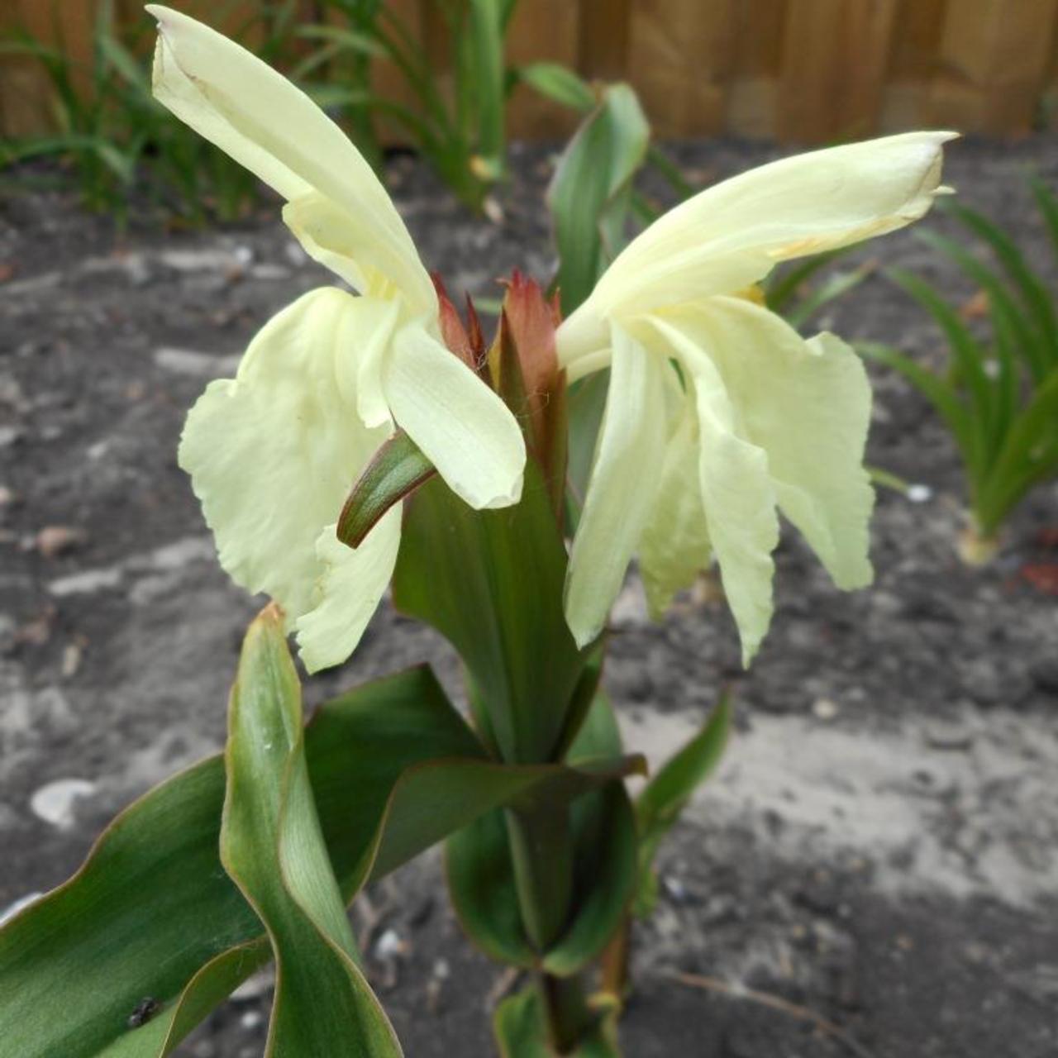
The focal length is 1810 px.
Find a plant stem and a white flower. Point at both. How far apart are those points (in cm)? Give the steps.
Plant stem: pixel (549, 910), depth ≈ 29.2 cm
White flower: pixel (321, 359), depth ≈ 21.5 cm
Offset across the image ≈ 8.6 cm
Depth offset = 29.2 − 21.5 = 7.7 cm
Distance = √(offset across the image² + depth offset²) = √(8.6² + 7.7²) = 11.5 cm
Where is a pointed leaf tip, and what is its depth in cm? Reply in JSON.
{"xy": [383, 487], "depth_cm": 19.9}
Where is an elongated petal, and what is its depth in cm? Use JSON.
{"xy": [770, 221], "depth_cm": 21.5}
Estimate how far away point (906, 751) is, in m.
0.436
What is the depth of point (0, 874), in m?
0.384
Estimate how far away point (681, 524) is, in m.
0.223
